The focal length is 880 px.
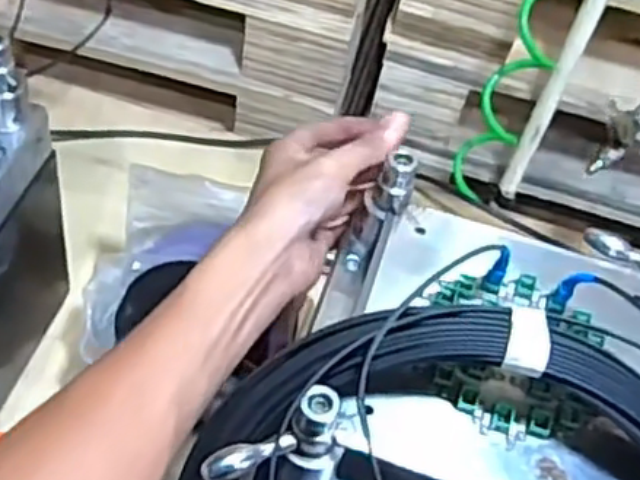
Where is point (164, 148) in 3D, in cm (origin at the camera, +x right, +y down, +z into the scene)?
(-16.7, -9.7, 93.5)

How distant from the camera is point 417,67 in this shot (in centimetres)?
96.8

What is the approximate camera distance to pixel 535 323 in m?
0.432

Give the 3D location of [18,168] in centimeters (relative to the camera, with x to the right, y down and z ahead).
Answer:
(-20.5, -4.8, 59.1)

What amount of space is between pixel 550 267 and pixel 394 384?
0.135 m

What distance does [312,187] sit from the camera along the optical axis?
515 mm

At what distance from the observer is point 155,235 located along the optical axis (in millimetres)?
714

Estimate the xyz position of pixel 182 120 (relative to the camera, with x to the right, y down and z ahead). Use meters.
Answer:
(-0.152, -0.131, 0.974)

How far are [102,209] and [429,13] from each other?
0.383 m

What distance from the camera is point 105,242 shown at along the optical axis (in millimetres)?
829

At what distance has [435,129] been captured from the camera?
39.78 inches

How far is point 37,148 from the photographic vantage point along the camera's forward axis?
1.985 ft

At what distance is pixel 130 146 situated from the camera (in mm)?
944

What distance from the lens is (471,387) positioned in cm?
45.8
